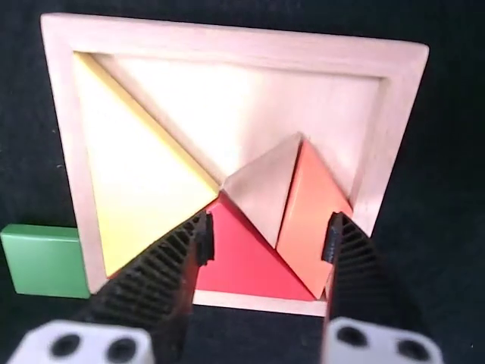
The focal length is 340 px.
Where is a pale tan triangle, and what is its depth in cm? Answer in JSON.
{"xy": [258, 189], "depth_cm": 13.9}
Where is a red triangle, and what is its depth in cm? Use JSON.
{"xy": [246, 267], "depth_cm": 15.1}
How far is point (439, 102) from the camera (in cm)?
12.4
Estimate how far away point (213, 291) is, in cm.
16.2
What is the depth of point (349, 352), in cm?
7.2
